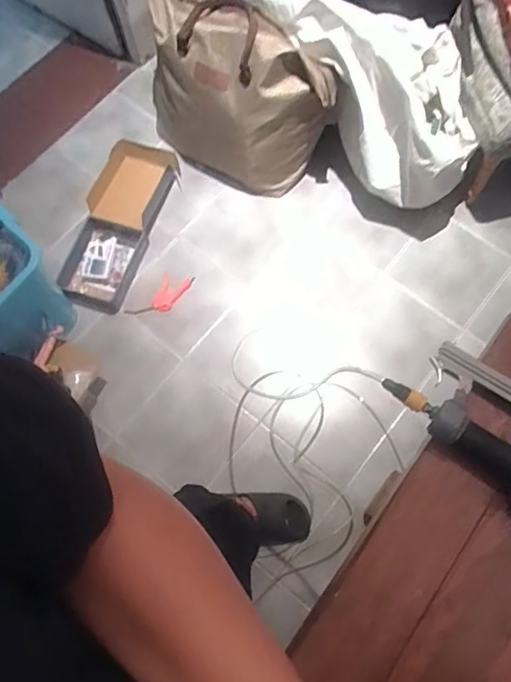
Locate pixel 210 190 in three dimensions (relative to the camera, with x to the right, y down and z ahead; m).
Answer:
(-0.143, -0.483, 1.729)

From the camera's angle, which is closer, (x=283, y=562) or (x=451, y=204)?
(x=283, y=562)

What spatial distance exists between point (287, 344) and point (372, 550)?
936mm

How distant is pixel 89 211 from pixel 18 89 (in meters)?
0.496

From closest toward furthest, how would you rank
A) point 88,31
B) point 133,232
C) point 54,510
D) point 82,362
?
point 54,510 → point 82,362 → point 133,232 → point 88,31

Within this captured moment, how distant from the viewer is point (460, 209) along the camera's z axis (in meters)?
1.649

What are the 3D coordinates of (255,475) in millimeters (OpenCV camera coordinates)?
(-1, 377, 1451)

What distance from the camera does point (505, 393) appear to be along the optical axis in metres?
0.710

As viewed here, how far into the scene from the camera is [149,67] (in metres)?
1.873

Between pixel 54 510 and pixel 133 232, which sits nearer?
pixel 54 510

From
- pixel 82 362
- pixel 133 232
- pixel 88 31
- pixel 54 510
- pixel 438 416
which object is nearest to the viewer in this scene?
pixel 54 510

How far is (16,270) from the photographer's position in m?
1.311

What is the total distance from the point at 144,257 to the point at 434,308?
35.83 inches

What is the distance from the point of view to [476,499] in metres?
0.677

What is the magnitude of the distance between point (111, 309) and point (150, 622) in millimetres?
1382

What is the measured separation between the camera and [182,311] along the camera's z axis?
1618 millimetres

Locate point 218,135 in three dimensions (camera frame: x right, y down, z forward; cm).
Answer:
(-11.2, -63.2, 165.6)

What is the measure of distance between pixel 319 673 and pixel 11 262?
3.694 ft

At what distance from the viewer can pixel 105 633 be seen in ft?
1.083

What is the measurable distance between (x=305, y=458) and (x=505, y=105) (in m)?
1.061

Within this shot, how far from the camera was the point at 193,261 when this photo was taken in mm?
1667

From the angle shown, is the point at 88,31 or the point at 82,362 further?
the point at 88,31

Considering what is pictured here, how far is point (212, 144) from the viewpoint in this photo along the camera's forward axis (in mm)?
1699
